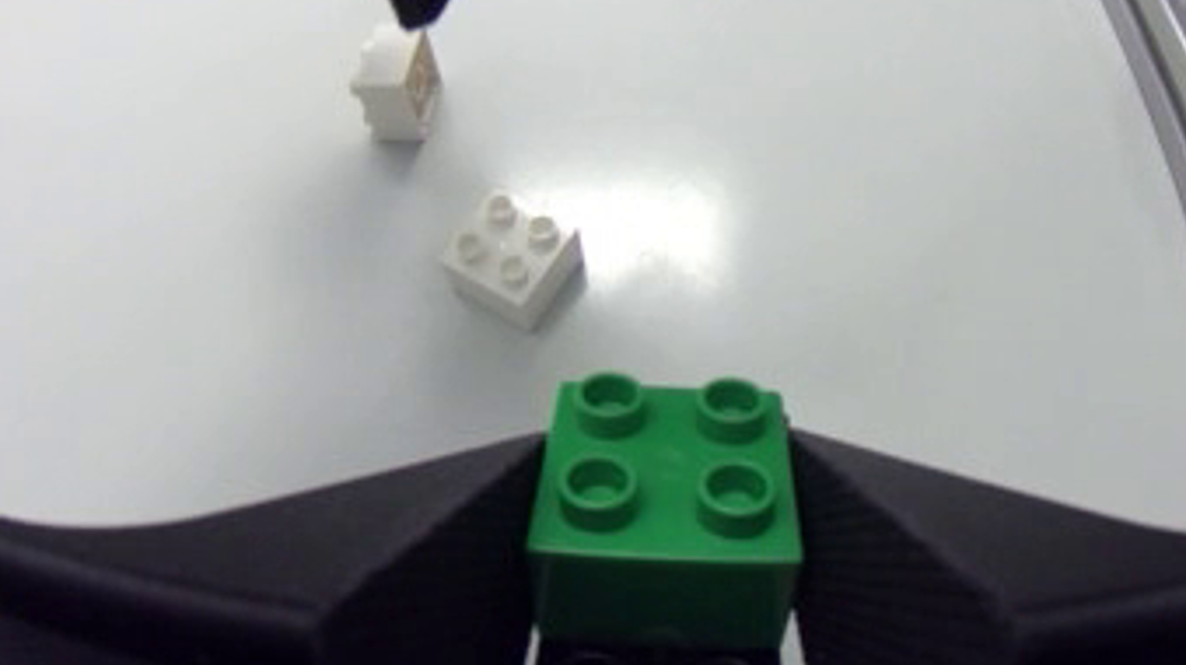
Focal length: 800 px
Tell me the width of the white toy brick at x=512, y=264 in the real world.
1.4 inches

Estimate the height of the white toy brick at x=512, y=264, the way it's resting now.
0.9 inches

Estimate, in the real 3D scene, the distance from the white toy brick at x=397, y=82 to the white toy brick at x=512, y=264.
3.1 inches

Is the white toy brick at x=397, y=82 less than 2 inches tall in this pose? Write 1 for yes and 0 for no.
1

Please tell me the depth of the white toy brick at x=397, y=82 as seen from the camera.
10.1 inches

